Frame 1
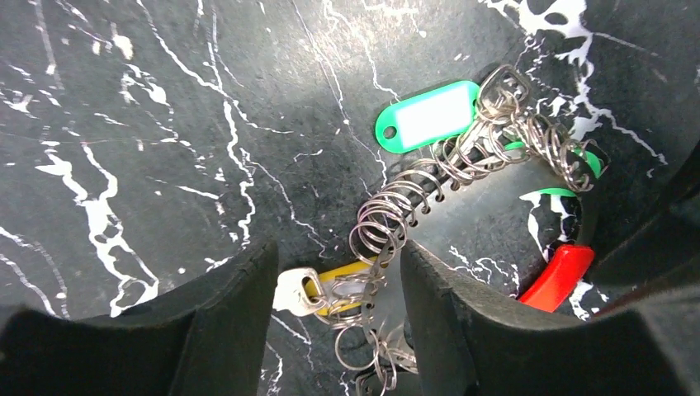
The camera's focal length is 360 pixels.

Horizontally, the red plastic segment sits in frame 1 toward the right.
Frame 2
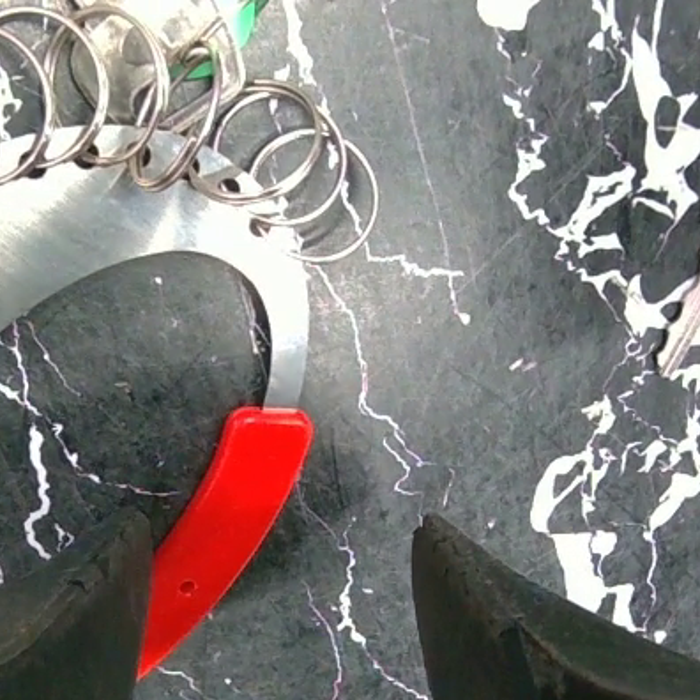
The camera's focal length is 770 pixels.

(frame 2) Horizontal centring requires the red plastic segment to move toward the right.
